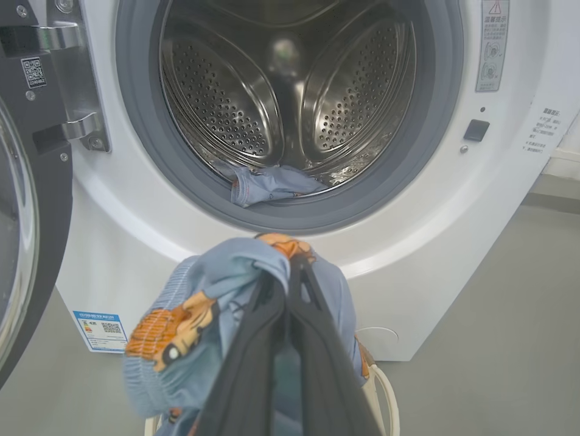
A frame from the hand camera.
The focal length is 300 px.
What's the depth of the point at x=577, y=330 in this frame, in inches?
27.1
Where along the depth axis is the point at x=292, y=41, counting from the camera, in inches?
22.1
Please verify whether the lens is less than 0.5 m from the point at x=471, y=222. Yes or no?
Yes.
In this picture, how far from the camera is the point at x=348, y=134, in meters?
0.661
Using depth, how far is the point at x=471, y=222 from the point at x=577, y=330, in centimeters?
63.0
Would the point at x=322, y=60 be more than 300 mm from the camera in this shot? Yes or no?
Yes.
